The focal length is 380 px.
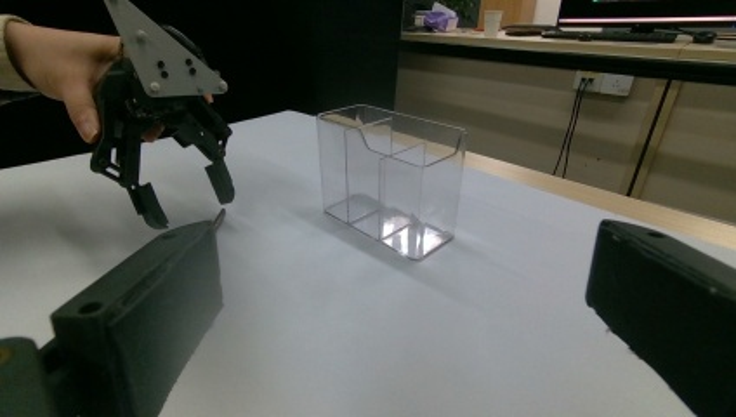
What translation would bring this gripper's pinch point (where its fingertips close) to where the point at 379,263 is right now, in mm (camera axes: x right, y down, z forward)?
(1, 39, 197)

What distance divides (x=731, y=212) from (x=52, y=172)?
1692 millimetres

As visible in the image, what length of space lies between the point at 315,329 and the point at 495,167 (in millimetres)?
393

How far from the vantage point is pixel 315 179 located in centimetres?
45.8

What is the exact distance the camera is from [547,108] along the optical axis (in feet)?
4.686

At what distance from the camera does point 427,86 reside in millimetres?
1764

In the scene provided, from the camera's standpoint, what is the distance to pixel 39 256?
1.052 ft

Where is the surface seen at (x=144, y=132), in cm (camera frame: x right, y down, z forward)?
(-18.5, -6.2, 31.3)

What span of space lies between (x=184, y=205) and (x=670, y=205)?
1.522 meters

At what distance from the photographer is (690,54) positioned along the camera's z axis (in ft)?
3.504

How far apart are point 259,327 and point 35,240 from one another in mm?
255

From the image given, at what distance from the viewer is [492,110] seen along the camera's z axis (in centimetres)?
158.9

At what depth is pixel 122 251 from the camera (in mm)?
326

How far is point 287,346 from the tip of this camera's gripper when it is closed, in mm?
157

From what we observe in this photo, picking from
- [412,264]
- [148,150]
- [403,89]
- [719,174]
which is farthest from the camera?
[403,89]

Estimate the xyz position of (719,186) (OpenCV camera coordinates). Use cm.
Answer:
(110.3, -6.5, 117.3)

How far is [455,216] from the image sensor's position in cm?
32.7

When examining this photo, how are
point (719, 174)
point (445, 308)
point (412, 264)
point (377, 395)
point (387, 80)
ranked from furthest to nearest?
1. point (387, 80)
2. point (719, 174)
3. point (412, 264)
4. point (445, 308)
5. point (377, 395)

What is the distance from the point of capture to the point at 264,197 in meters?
0.417

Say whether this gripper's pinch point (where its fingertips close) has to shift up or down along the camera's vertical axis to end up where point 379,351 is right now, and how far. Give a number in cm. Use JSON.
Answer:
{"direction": "down", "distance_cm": 8.2}

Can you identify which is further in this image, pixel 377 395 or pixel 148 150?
pixel 148 150

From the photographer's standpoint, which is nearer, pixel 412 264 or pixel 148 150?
pixel 412 264

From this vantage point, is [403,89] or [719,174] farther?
[403,89]

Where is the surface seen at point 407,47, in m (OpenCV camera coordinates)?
(0.145, -0.582, 1.373)

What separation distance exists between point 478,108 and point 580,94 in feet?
1.335

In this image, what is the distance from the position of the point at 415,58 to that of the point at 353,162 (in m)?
1.593

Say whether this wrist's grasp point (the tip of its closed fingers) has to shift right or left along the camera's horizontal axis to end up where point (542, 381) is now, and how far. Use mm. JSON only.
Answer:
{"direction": "right", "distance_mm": 90}
